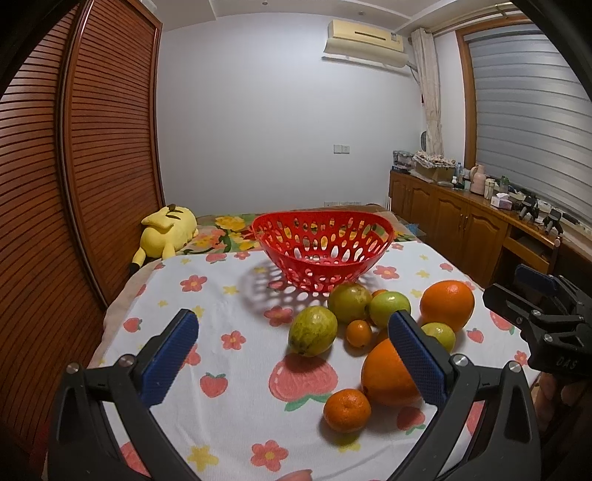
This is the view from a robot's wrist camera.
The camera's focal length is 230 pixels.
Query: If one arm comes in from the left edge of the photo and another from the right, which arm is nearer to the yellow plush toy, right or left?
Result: left
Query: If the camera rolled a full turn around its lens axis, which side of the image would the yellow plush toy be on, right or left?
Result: left
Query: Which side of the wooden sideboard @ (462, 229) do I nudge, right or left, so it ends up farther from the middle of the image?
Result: left
